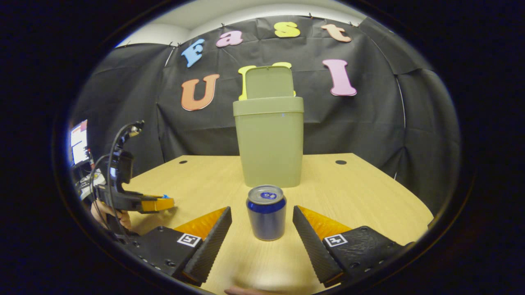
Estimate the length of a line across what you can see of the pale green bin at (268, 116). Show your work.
True size: about 18.5 cm
Edge pixels: (236, 127), (302, 127)
Apparent size = 302 - 236 = 66 px
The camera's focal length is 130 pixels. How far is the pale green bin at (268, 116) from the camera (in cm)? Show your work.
Distance = focal length * true size / apparent size = 130 * 18.5 / 66 = 36.4 cm
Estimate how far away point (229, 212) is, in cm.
13.9
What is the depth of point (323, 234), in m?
0.079
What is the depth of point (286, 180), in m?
0.402
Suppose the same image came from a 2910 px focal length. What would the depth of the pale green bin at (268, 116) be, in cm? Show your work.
Distance = focal length * true size / apparent size = 2910 * 18.5 / 66 = 815.7 cm
